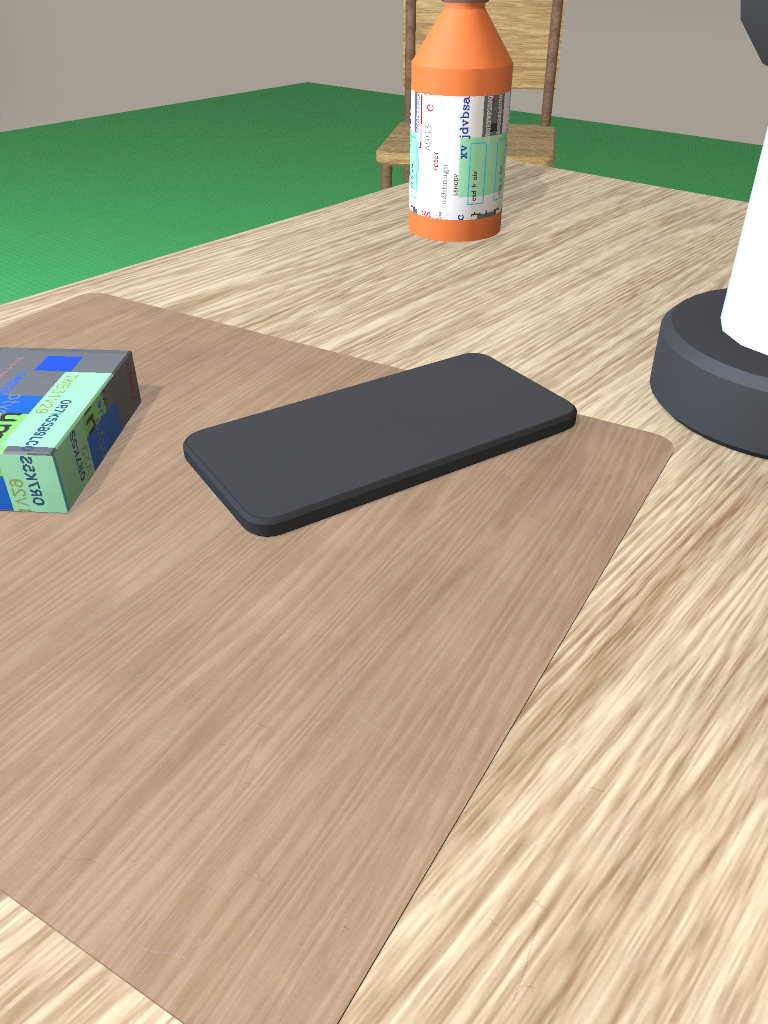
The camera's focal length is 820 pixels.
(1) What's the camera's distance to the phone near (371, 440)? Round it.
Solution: Roughly 0.34 m.
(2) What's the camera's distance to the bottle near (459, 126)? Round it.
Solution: Roughly 0.53 m.
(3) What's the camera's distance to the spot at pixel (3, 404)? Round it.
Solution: Roughly 0.32 m.
